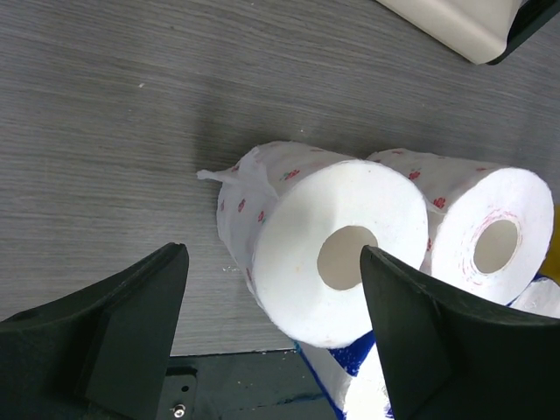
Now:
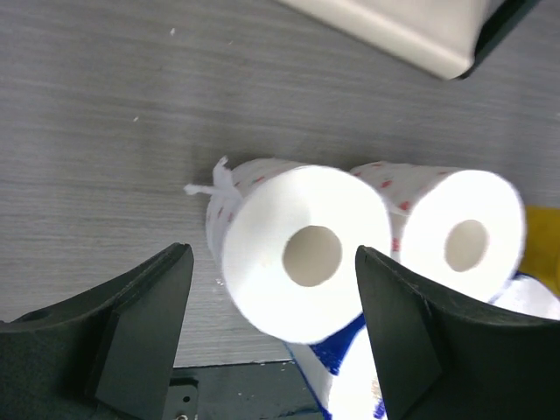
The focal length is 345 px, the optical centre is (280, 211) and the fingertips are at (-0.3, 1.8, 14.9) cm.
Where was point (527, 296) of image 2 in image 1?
[543, 297]
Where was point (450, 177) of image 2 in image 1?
[490, 174]
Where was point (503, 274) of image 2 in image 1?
[529, 276]
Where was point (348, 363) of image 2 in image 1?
[367, 365]
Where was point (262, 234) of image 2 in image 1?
[298, 234]
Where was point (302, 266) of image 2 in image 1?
[335, 268]
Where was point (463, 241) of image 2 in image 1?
[493, 242]
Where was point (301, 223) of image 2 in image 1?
[339, 223]
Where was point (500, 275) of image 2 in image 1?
[526, 277]
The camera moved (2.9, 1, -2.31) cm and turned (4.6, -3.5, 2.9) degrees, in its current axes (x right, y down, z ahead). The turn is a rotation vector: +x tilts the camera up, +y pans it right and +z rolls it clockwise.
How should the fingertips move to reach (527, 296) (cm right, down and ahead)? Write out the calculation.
Same point in image 1: (543, 297)
Lens distortion: small
Corrected for the turn = (543, 297) rotated by (-4.6, 3.5, -2.9) degrees = (590, 317)
Shift in x = 590 - 527 = 63 px
Pixels from centre = 590 - 280 = 310 px
Depth = (focal length · move right - pixels from centre · move ahead) / shift = (345 · 2.9 - 310 · (-2.31)) / 63 = (1000.5 - (-716.1)) / 63 = 1716.6 / 63 = 27.2 cm
Right of the camera ≈ 19.7 cm
Down from the camera ≈ 6.8 cm
From the fingertips = (right, down, depth) - fingertips = (19.7, 6.8, 27.2) - (-0.3, 1.8, 14.9) = (20.0, 5.0, 12.3) cm
Between the fingers? no
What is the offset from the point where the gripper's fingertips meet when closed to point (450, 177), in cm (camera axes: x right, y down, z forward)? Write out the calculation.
Same point in image 1: (490, 174)
Lens distortion: small
Corrected for the turn = (490, 174) rotated by (-4.6, 3.5, -2.9) degrees = (517, 189)
Shift in x = 517 - 450 = 67 px
Pixels from centre = 517 - 280 = 237 px
Depth = (focal length · move right - pixels from centre · move ahead) / shift = (345 · 2.9 - 237 · (-2.31)) / 67 = (1000.5 - (-547.47)) / 67 = 1547.97 / 67 = 23.1 cm
Right of the camera = (x - centre x) · depth / focal length = (450 - 280) · 23.1 / 345 = 11.4 cm
Down from the camera = (y - centre y) · depth / focal length = (177 - 211) · 23.1 / 345 = -2.3 cm
From the fingertips = (right, down, depth) - fingertips = (11.4, -2.3, 23.1) - (-0.3, 1.8, 14.9) = (11.7, -4.1, 8.2) cm
Between the fingers? no
